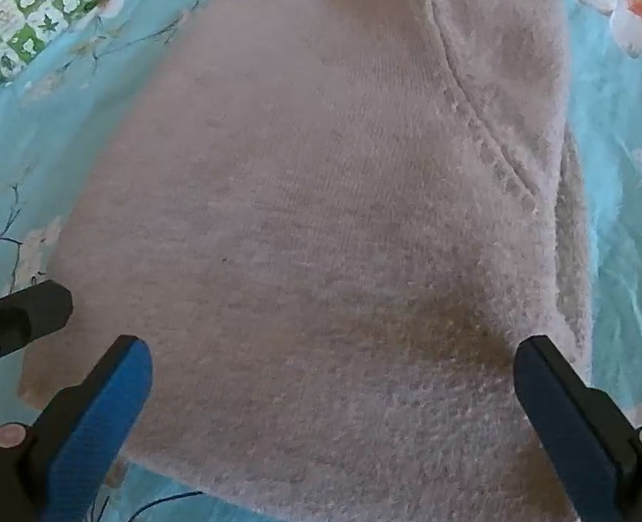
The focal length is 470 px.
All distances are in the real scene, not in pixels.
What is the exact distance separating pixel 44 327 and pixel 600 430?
16.7 centimetres

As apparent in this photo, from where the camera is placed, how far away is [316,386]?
14.1 centimetres

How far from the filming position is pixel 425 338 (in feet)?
0.443

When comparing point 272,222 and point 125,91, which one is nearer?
point 272,222

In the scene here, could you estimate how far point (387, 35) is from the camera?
196 millimetres

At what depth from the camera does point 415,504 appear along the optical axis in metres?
0.122

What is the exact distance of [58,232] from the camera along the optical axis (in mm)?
282

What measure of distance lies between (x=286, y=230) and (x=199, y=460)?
3.36 inches

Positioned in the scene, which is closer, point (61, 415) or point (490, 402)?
point (61, 415)

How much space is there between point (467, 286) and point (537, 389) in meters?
0.042

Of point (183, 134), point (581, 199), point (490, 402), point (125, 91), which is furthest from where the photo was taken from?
point (125, 91)

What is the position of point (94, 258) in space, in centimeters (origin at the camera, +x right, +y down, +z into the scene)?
(-9.5, 0.1, 17.9)

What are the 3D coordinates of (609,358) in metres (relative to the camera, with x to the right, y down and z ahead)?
(0.110, 0.040, 0.152)

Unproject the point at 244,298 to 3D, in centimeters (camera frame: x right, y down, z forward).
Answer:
(-2.6, 1.3, 15.5)

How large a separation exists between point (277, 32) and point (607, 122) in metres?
0.184

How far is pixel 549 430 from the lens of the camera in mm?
90

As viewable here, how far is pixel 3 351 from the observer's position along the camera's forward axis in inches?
4.99

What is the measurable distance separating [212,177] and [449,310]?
10.2 cm

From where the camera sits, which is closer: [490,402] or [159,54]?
[490,402]

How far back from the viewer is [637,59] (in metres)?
0.217

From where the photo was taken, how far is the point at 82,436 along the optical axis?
7.6cm

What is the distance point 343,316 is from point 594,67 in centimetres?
21.7

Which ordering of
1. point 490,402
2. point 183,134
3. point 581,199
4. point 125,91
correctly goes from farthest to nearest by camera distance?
1. point 125,91
2. point 183,134
3. point 581,199
4. point 490,402
